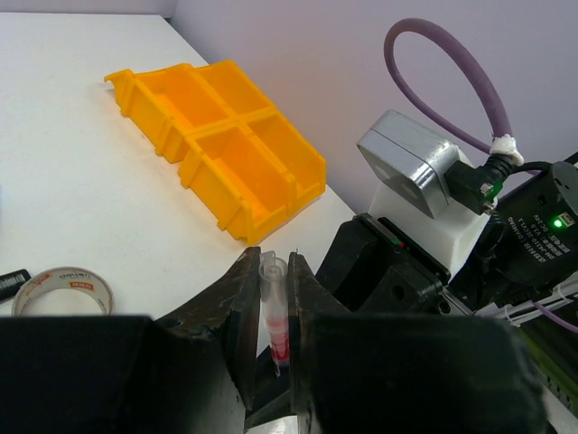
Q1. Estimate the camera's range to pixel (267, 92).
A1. Around 80.0 centimetres.

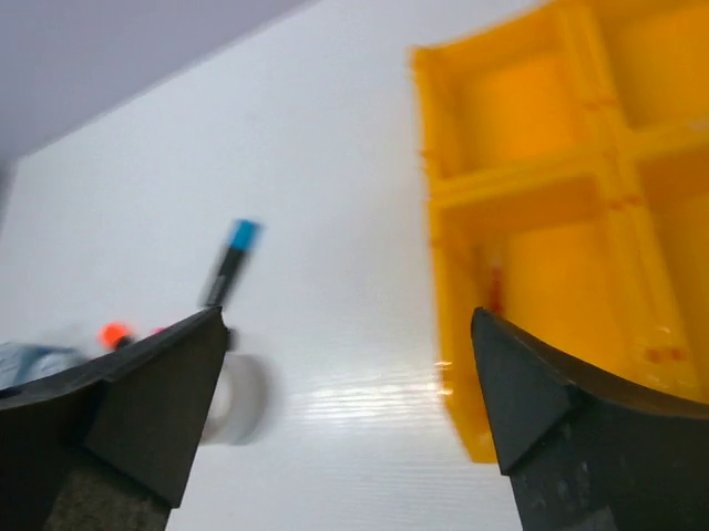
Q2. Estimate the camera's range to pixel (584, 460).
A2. Around 7.3 centimetres.

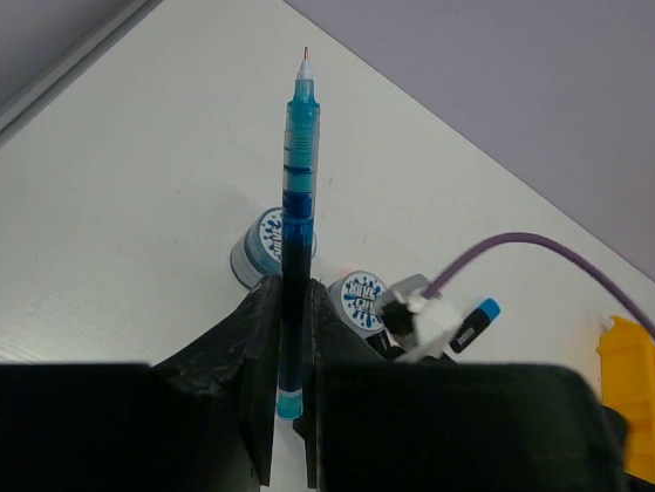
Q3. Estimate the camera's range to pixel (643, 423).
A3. Around 61.4 centimetres.

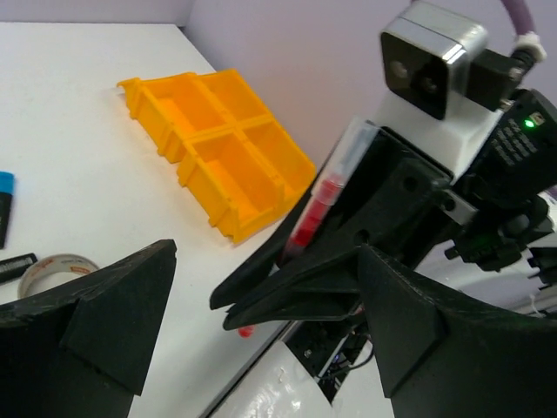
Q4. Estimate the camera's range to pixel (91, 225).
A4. Around 47.4 centimetres.

